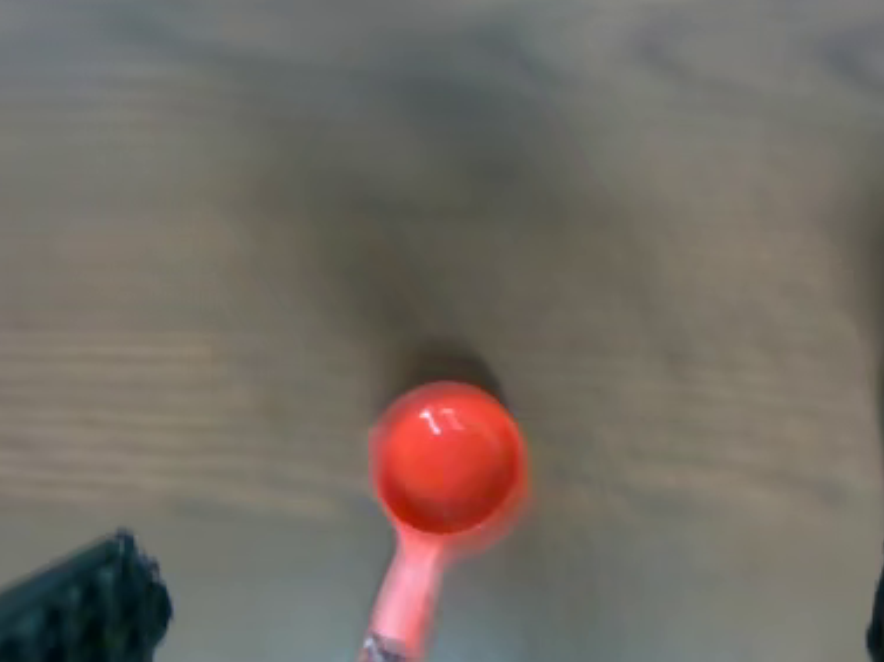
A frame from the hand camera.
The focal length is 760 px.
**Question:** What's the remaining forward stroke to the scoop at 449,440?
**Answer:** 210 millimeters

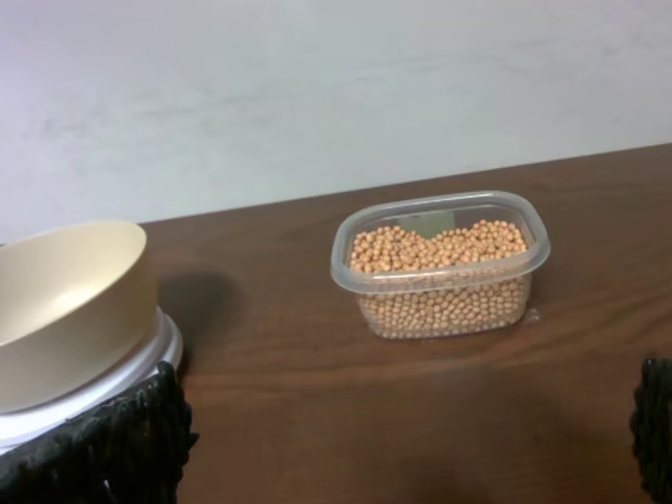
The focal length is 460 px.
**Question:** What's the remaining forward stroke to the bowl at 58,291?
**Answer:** 255 millimeters

